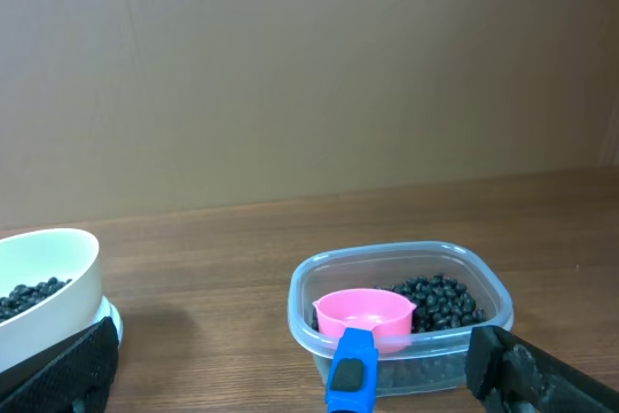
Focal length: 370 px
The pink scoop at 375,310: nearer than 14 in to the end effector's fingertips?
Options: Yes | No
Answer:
Yes
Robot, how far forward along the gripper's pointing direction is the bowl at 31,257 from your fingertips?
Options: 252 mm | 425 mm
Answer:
252 mm
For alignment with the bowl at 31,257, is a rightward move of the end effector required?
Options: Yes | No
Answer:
No
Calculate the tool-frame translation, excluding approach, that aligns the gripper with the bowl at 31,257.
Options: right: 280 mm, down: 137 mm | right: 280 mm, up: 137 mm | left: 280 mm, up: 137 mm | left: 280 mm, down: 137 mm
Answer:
left: 280 mm, down: 137 mm
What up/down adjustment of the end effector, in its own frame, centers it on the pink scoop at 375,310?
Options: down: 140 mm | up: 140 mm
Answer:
down: 140 mm
